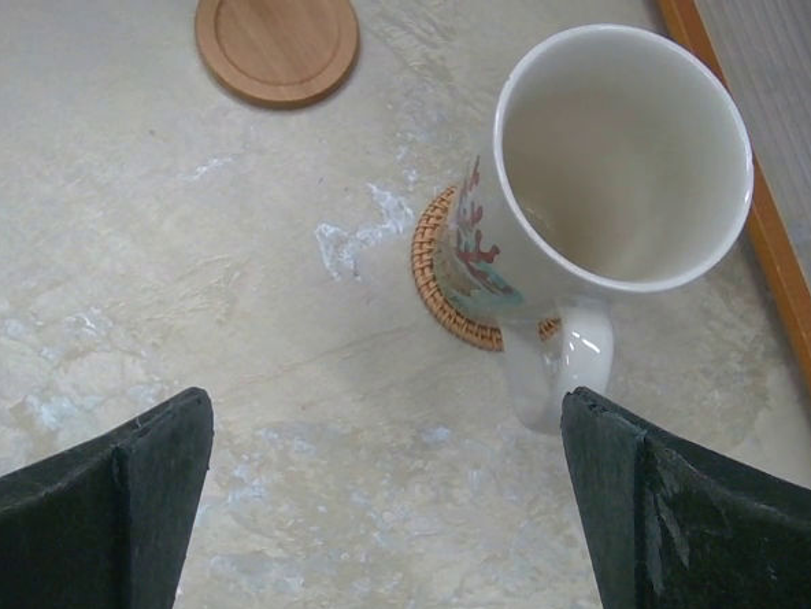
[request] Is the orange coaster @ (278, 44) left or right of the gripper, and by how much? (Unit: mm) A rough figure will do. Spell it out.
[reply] Sixty-two millimetres to the left.
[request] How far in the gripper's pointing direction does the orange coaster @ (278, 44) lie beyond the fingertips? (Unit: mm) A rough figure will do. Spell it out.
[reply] Two hundred fifty-two millimetres.
